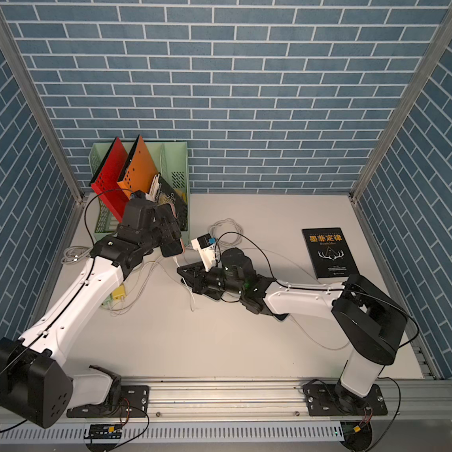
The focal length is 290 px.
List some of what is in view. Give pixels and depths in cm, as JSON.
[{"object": "black book with deer", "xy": [331, 242], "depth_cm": 106.2}]
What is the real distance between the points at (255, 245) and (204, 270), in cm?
17.2
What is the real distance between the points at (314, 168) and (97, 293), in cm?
97.5
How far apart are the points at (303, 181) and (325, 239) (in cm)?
27.9
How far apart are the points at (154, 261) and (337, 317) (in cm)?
65.8
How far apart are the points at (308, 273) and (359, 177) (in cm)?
50.3
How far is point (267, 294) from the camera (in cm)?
63.9
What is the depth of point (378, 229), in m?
1.13
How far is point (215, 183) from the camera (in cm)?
123.9
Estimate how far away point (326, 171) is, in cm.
118.7
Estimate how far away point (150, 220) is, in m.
0.62
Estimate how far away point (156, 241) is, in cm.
68.7
